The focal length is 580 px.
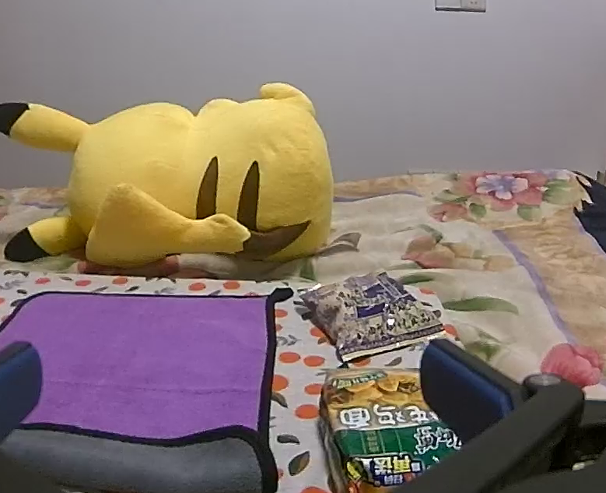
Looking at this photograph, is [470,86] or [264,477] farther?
[470,86]

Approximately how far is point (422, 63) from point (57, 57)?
1213mm

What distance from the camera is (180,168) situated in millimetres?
769

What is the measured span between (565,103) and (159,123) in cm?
150.5

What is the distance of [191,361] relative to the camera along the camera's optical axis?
0.53m

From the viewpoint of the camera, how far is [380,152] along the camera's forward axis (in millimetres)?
1854

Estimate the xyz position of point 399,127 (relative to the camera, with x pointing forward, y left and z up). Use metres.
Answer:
(1.823, -0.316, 0.380)

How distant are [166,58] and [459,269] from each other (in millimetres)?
1347

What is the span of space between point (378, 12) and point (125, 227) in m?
1.31

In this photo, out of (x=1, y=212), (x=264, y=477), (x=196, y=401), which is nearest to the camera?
(x=264, y=477)

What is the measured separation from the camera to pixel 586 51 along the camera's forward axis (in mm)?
1707

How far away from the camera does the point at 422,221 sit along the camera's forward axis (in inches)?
37.86

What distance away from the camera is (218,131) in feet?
2.58

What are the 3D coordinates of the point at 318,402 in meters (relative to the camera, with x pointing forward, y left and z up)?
(0.439, -0.014, -0.121)

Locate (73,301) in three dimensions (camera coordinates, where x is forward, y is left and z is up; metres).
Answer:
(0.630, 0.264, -0.067)

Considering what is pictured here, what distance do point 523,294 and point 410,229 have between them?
27.5 centimetres

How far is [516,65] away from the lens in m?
1.74

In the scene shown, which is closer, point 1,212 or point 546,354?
point 546,354

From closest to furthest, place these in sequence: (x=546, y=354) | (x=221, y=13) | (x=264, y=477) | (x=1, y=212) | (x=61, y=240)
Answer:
1. (x=264, y=477)
2. (x=546, y=354)
3. (x=61, y=240)
4. (x=1, y=212)
5. (x=221, y=13)

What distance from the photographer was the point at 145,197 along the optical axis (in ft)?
2.27

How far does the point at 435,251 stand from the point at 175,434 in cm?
53.0

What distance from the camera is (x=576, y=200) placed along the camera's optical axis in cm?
99.2

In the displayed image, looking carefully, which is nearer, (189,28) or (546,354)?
(546,354)
